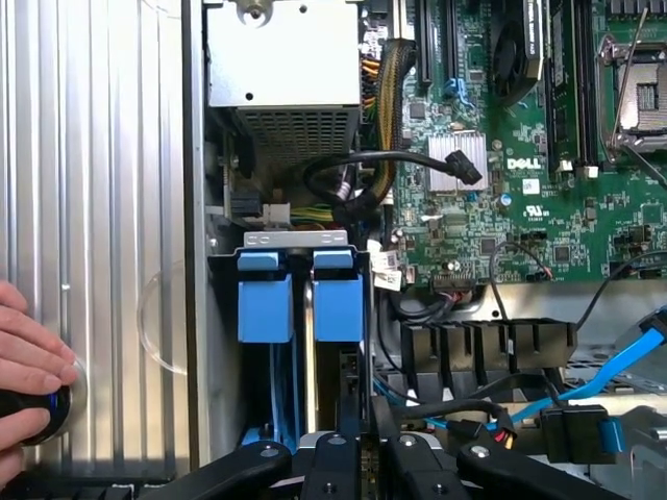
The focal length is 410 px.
measured depth of the black knob @ [56, 410] (millimeters) = 301
the black knob @ [56, 410] distance from pixel [362, 306] (millimeters) = 267
depth reading for the disk @ [340, 303] (millimeters) = 175
greater camera distance (pixel [236, 296], pixel [586, 124]) = pixel [586, 124]
direct distance pixel [586, 124]–pixel [171, 29] (millimeters) = 345
estimated depth of pixel [171, 29] (millimeters) = 341
range to pixel [638, 100] (millimeters) = 321
